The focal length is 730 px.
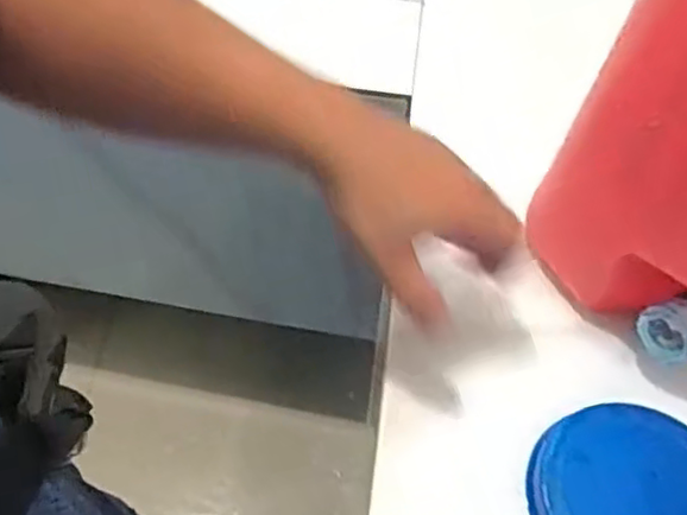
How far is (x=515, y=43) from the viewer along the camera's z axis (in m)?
1.082

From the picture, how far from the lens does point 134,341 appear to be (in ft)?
4.825

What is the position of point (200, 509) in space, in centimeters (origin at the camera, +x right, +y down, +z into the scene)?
(-28.8, 49.2, 143.1)

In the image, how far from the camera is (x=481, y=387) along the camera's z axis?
1.775ft

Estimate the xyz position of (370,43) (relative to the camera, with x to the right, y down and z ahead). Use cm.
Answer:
(2.3, -21.9, 74.2)

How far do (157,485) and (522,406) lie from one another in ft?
3.626

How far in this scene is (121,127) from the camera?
1.308 ft

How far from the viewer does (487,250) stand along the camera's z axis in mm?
492

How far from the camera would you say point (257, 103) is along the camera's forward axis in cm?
39.5

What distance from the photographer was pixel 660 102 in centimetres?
41.1

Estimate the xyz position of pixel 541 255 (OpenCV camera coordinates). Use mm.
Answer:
(145, -3, 588)

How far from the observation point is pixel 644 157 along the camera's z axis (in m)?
0.443

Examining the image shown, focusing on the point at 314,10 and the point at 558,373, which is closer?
the point at 558,373

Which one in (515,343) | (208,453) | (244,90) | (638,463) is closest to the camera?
(244,90)

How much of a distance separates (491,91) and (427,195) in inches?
29.03

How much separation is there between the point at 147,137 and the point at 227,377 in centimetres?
112.0

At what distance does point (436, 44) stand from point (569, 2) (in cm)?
19.5

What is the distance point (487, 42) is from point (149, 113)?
81.2cm

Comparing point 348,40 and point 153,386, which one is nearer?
point 348,40

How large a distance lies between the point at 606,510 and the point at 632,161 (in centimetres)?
21.4

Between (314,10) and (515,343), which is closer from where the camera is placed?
(515,343)

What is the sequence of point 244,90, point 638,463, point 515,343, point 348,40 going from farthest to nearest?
1. point 348,40
2. point 515,343
3. point 638,463
4. point 244,90

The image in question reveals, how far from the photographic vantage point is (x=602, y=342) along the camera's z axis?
56.4 cm
